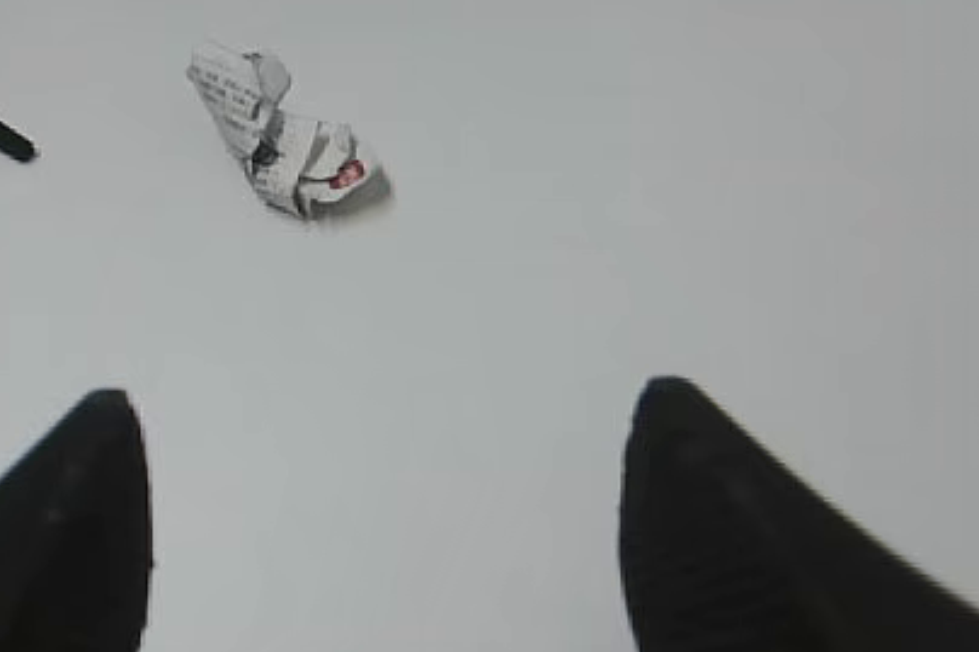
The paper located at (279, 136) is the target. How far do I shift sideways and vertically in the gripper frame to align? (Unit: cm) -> Left 3.4 cm; down 7.0 cm
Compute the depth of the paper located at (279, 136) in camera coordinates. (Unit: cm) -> Approx. 42.2 cm
